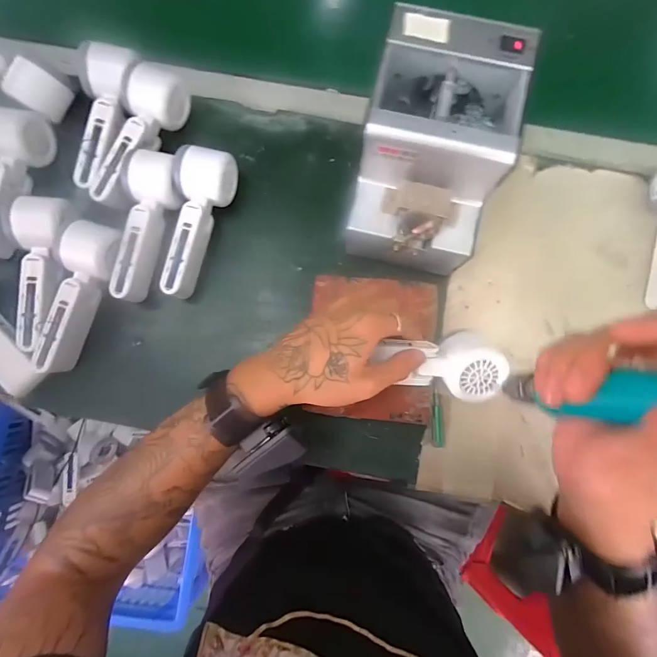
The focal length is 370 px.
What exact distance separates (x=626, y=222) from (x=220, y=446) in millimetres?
503

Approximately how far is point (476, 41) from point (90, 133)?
1.284 ft

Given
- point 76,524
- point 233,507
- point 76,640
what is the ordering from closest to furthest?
point 76,640, point 76,524, point 233,507

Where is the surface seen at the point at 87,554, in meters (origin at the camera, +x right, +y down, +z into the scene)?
(-0.183, 0.172, 0.278)

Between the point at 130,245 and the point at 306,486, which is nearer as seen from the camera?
the point at 130,245

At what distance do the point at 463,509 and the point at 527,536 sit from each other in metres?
0.31

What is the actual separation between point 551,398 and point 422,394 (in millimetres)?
169

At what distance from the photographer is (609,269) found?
42.2cm

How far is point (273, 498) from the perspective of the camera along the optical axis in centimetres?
52.6

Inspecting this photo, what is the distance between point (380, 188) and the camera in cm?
35.1

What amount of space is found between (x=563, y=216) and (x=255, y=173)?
0.37m

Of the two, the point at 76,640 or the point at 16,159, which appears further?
the point at 16,159

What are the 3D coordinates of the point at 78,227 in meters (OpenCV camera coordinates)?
(-0.271, -0.110, 0.395)

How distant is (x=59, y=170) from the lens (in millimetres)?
437

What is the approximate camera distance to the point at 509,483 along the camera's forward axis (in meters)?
0.39

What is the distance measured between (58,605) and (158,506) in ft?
0.26

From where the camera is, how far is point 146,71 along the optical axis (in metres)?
0.39

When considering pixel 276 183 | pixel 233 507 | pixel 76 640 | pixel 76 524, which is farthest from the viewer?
pixel 233 507

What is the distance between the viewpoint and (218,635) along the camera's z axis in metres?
0.28

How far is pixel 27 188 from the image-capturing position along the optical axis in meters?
0.42

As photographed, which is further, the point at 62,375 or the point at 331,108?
the point at 331,108

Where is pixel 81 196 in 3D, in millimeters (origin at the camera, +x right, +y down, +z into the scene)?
(-296, -158, 439)

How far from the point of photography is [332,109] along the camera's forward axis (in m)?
0.45
